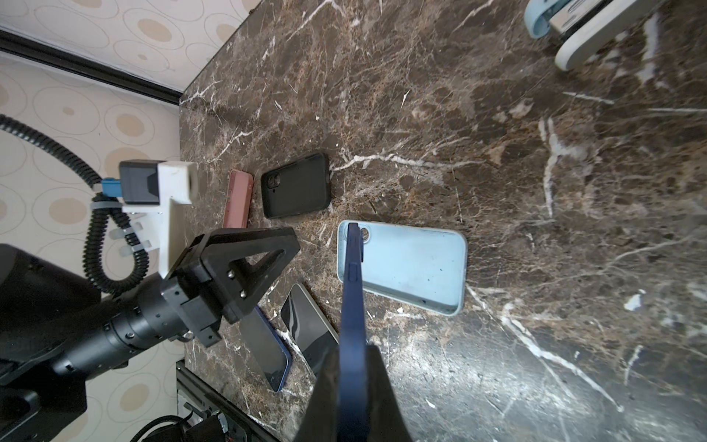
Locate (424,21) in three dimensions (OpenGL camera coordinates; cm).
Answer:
(7.1, 18.7, -24.9)

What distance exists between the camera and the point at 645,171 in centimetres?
15.7

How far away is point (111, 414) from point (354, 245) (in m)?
0.864

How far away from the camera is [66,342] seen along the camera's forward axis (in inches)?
7.19

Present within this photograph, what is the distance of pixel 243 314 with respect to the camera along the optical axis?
226mm

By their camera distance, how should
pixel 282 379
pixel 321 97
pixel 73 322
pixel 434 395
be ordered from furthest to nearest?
pixel 282 379 → pixel 321 97 → pixel 434 395 → pixel 73 322

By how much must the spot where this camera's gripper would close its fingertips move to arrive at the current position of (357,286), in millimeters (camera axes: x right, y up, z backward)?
(3, 26, -3)

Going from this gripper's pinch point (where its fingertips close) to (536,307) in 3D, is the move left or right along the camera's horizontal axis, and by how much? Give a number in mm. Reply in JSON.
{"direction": "right", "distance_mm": 143}

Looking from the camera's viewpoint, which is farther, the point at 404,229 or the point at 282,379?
the point at 282,379

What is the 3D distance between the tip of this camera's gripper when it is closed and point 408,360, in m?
0.196

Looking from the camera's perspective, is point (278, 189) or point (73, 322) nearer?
point (73, 322)

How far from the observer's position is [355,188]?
30.4 cm

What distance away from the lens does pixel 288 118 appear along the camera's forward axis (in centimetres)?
39.0

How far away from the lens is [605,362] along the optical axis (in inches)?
6.62

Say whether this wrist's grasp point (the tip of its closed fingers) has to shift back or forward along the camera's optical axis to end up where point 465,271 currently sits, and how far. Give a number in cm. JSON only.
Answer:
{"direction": "forward", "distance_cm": 12.9}

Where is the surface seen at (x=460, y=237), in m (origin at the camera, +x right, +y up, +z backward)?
(0.097, -0.015, -0.224)

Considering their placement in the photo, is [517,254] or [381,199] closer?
[517,254]

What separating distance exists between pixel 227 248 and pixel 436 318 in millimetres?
203

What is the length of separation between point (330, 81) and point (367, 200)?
0.166 metres

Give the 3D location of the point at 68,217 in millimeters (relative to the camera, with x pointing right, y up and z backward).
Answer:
(-664, 5, -574)

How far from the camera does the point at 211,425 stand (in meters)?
0.479

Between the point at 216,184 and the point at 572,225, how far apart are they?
0.602 meters

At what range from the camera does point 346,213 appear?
1.028 ft

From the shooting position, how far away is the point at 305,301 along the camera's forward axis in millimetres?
351

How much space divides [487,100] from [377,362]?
0.723ft

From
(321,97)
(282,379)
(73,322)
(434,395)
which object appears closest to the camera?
(73,322)

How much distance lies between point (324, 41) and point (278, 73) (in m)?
0.107
